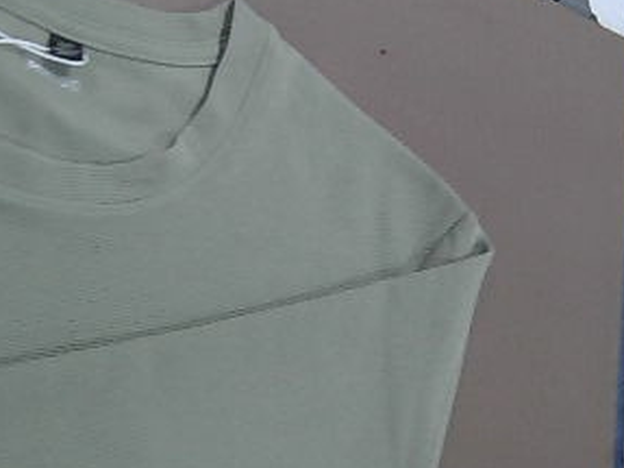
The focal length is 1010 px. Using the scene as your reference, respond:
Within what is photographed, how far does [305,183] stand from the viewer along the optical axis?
501 mm

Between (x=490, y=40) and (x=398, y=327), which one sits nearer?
(x=398, y=327)

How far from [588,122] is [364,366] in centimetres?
24.2

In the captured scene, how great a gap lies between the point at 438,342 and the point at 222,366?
0.130 m

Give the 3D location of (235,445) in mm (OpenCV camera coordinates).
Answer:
(-34, 95, 455)

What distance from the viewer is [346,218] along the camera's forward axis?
1.686 feet

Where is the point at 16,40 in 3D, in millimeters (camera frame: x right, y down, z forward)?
(-122, -80, 420)

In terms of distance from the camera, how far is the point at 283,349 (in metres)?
0.478

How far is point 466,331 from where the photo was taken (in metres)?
0.543

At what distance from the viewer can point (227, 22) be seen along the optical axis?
48.5 cm

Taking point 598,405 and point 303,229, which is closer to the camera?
point 303,229

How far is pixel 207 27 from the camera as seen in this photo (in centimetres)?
47.9

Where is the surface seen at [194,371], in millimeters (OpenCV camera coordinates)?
(-52, 61, 447)

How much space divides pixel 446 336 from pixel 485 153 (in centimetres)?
11.4

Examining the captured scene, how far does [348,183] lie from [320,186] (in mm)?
18

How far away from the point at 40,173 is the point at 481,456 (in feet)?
0.923

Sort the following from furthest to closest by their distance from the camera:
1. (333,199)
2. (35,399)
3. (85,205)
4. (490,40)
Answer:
(490,40) > (333,199) > (85,205) > (35,399)

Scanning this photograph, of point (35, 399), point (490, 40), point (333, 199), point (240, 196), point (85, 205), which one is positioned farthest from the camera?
point (490, 40)

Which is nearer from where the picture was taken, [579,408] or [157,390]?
[157,390]

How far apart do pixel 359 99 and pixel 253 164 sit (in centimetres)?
7.9

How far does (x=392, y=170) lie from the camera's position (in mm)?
535

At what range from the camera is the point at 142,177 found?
448 millimetres

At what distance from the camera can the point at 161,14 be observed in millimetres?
467
